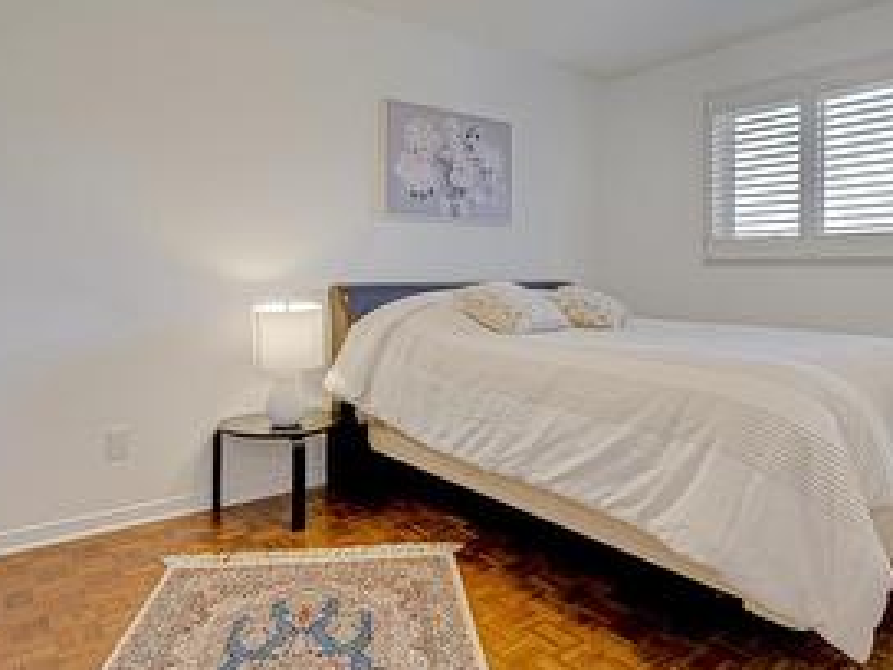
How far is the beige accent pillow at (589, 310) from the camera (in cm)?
318.0
